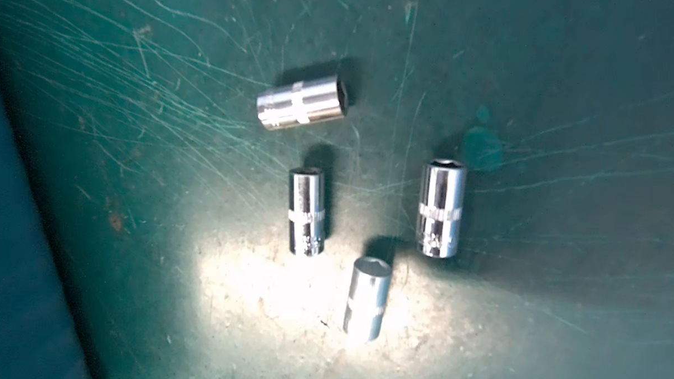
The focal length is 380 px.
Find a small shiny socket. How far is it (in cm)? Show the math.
Location: (444, 172)
Edges: (418, 205), (462, 210)
Size in the image = √((462 - 418)² + (210 - 205)²) = 44 px
True size ≈ 1.2 cm
Distance = focal length × true size / size in the image = 380 × 1.2 / 44 = 10.4 cm
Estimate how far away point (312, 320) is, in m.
0.140
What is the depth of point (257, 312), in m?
0.145
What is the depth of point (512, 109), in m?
0.107
